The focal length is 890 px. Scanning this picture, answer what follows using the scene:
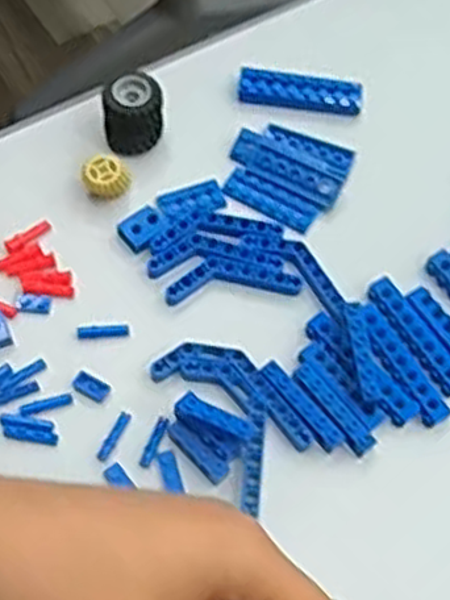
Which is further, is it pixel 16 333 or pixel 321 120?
pixel 321 120

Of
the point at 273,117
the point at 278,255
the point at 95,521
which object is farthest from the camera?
the point at 273,117

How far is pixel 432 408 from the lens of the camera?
15.63 inches

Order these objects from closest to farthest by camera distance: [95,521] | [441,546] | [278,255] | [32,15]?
[95,521], [441,546], [278,255], [32,15]

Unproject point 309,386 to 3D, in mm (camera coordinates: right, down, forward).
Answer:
(37, 38, 394)

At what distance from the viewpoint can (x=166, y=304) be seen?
0.415 meters

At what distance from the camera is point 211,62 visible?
48.3 centimetres

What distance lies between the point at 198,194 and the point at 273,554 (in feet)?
0.698

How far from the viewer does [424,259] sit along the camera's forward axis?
0.430 meters

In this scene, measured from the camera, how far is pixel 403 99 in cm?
47.8

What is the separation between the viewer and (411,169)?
0.457 m

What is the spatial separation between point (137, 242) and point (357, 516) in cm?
16.2

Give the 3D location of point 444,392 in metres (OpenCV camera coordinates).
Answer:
(0.098, 0.042, 0.402)

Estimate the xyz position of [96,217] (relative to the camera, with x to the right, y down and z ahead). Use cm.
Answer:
(-6.2, -3.9, 43.5)

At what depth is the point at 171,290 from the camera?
16.29 inches

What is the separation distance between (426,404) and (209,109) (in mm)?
188

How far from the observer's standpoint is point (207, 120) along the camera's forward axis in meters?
0.466

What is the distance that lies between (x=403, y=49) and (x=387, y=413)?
0.207 m

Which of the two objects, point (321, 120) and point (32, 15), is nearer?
point (321, 120)

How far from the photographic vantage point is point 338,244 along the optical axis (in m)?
0.434

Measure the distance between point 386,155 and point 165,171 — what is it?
0.112 metres

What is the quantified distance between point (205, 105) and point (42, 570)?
0.281 metres

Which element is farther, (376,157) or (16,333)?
(376,157)
